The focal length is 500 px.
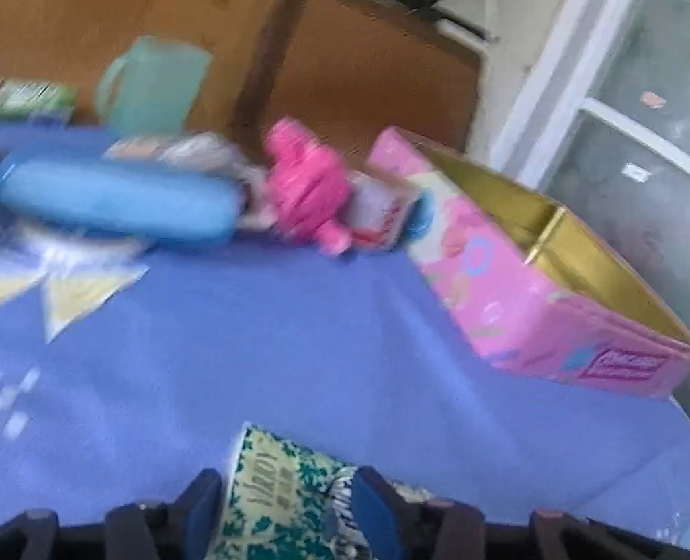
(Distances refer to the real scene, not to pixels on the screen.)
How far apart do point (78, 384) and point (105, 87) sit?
339 mm

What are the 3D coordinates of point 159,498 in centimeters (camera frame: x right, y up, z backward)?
(-6.1, -7.1, -14.6)

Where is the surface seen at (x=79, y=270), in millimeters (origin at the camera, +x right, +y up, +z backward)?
(-134, 9, -230)

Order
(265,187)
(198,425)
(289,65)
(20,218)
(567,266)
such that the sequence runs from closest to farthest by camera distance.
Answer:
(198,425), (20,218), (265,187), (289,65), (567,266)

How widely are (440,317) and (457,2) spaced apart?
52.3 cm

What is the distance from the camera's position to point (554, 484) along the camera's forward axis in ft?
0.799

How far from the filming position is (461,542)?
0.265 ft

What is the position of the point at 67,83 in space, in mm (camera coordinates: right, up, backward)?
(-291, 228, -456)

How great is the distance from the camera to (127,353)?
19.6cm

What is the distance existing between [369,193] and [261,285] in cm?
12.6

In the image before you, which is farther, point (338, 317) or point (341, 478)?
point (338, 317)

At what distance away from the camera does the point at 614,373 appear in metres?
0.372

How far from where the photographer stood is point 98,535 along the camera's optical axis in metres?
0.079

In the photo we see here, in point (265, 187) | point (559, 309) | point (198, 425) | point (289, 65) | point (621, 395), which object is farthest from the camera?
point (289, 65)

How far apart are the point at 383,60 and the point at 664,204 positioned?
42.8 centimetres

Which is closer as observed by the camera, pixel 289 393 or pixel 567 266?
pixel 289 393

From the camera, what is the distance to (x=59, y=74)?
0.447 m

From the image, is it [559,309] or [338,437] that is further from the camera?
[559,309]

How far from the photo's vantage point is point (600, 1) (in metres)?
0.653

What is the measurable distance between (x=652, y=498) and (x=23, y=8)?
0.705m

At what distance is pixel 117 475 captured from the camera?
146 millimetres

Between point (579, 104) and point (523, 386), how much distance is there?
1.905ft

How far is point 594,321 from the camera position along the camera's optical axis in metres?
0.319
